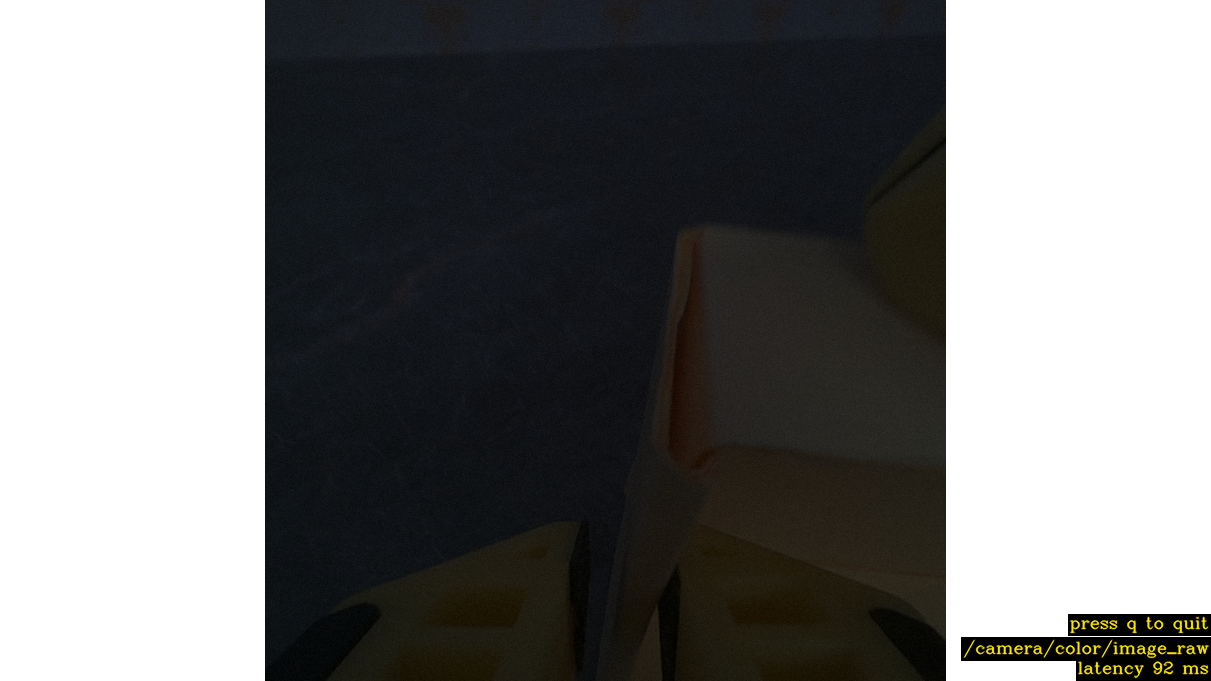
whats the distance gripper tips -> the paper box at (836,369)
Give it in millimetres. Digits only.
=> 49
